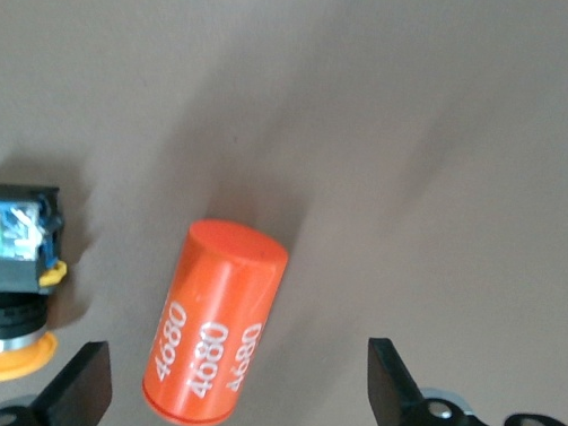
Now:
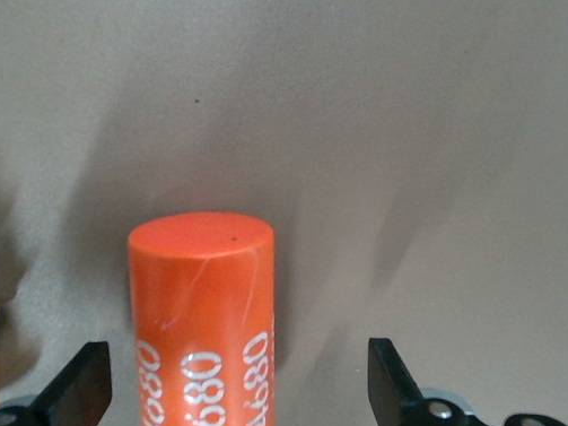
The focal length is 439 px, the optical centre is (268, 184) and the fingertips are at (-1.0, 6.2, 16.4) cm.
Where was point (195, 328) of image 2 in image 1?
[218, 306]
